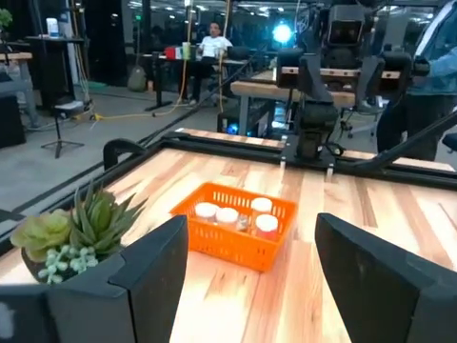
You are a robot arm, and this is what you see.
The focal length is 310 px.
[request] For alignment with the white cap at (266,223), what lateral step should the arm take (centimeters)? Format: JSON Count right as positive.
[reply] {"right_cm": 3.7}
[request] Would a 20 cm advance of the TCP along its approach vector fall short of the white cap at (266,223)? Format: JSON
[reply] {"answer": true}
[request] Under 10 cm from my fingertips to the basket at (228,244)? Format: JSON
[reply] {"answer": false}
